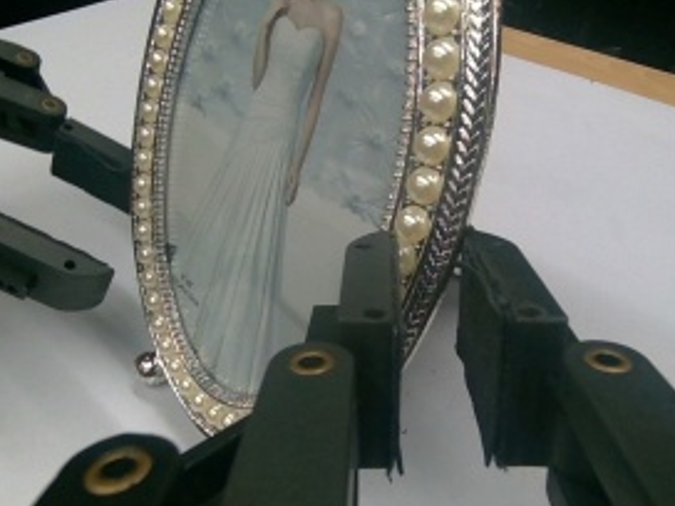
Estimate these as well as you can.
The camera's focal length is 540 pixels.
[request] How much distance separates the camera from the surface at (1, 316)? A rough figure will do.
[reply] 22 centimeters
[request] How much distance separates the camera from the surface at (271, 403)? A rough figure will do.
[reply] 6 centimeters
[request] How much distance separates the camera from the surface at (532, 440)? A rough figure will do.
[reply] 8 centimeters
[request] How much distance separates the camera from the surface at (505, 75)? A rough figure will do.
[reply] 36 centimeters
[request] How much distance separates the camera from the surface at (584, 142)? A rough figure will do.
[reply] 30 centimeters
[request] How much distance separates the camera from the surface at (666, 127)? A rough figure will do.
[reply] 31 centimeters
